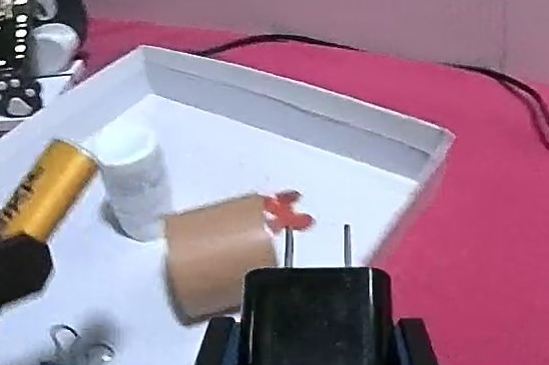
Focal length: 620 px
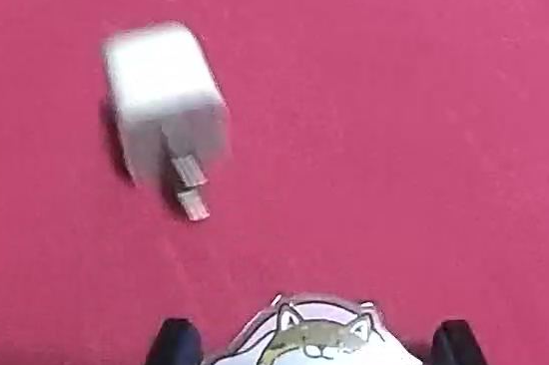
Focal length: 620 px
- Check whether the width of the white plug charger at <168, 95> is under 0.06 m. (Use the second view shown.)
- yes
